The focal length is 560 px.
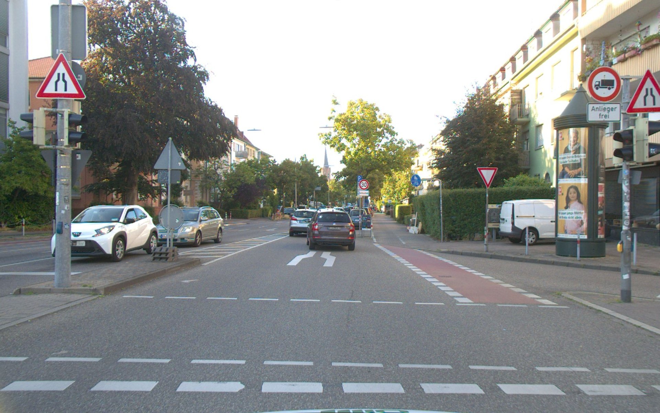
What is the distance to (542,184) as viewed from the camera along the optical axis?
29650 mm

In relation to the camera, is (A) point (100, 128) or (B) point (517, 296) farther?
(A) point (100, 128)

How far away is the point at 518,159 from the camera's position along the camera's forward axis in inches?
1413

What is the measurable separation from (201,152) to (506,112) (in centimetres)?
2390

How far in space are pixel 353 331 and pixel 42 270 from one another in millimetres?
9918

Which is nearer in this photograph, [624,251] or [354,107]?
[624,251]

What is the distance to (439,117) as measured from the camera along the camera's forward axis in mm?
39275

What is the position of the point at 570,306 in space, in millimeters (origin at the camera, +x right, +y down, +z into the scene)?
(3958, 1665, 9364)

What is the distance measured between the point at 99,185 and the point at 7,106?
793cm

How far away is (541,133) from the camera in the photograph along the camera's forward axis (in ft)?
116

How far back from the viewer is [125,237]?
1547 cm

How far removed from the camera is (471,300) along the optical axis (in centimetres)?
990

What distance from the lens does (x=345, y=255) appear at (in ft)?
62.2

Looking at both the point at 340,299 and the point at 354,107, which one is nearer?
the point at 340,299

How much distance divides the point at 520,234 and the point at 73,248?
16747 mm

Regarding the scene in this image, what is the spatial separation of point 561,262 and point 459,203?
32.4 ft

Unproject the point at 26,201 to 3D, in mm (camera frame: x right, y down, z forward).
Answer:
(-19589, -77, 35255)

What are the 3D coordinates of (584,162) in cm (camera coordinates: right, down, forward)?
(809, -125, 1800)

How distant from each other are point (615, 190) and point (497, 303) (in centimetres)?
1996

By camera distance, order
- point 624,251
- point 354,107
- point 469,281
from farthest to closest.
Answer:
point 354,107
point 624,251
point 469,281

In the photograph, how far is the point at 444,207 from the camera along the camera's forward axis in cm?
2697

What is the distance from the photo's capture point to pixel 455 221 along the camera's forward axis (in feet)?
88.8

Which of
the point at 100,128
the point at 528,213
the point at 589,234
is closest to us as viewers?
the point at 589,234
